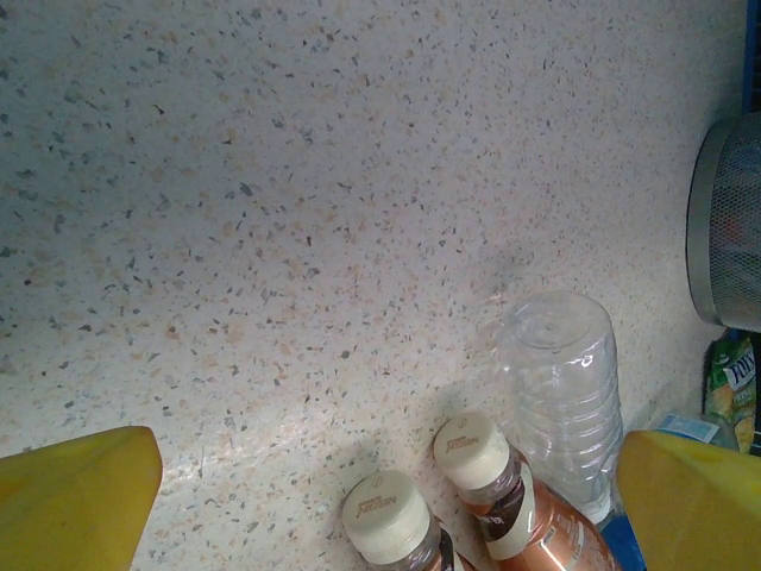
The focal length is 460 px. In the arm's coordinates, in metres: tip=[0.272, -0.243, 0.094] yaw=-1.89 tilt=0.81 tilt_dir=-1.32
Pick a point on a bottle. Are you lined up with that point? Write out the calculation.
Bottle: pixel (535, 532)
Spot straight below the gripper: (225, 374)
Error right in the picture ~ 0.128 m
Error up in the picture ~ -0.089 m
Picture right, in the arm's axes = (cos(yaw), sin(yaw)) = (cos(-1.89), sin(-1.89)) = (-0.314, -0.949)
Picture up, in the arm's axes = (-sin(yaw), cos(yaw)) = (0.949, -0.314)
Move = error right * picture right + error up * picture up = 0.128 * (-0.314, -0.949) + (-0.089) * (0.949, -0.314) = (-0.125, -0.094) m
Goal = tip + move = (0.272, -0.243) + (-0.125, -0.094) = (0.147, -0.337) m
Distance to move = sqrt((-0.125)**2 + (-0.094)**2) = 0.156 m
Lined up (within 0.02 m)? 0.156 >= 0.02, so no
